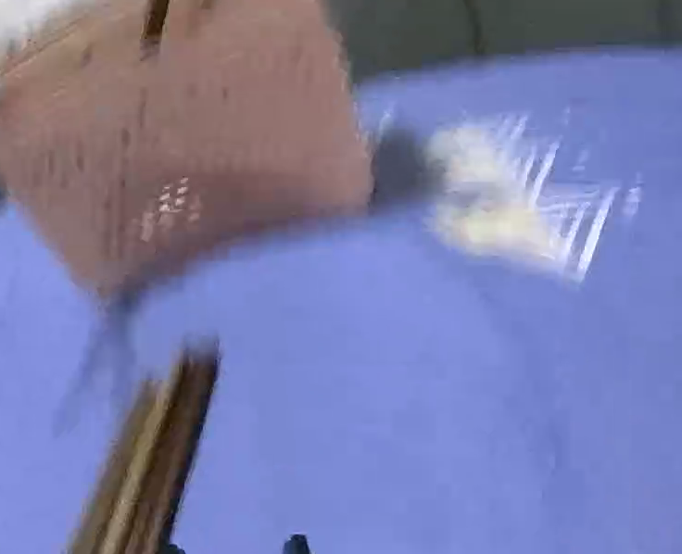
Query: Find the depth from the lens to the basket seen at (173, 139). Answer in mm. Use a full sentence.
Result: The estimated depth of the basket seen at (173, 139) from the camera is 228 millimetres.
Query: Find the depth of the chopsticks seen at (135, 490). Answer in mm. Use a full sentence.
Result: The estimated depth of the chopsticks seen at (135, 490) from the camera is 169 millimetres.
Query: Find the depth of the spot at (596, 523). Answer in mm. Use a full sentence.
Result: The estimated depth of the spot at (596, 523) from the camera is 131 millimetres.
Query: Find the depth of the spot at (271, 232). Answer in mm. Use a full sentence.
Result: The estimated depth of the spot at (271, 232) from the camera is 265 millimetres.
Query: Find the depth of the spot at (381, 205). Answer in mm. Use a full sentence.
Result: The estimated depth of the spot at (381, 205) from the camera is 273 millimetres.
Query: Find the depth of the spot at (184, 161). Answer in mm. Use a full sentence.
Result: The estimated depth of the spot at (184, 161) from the camera is 235 millimetres.
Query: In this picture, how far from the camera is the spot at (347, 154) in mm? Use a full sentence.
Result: The spot at (347, 154) lies at roughly 253 millimetres from the camera.
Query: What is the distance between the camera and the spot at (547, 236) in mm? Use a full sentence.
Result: The distance between the camera and the spot at (547, 236) comes out to 224 millimetres.
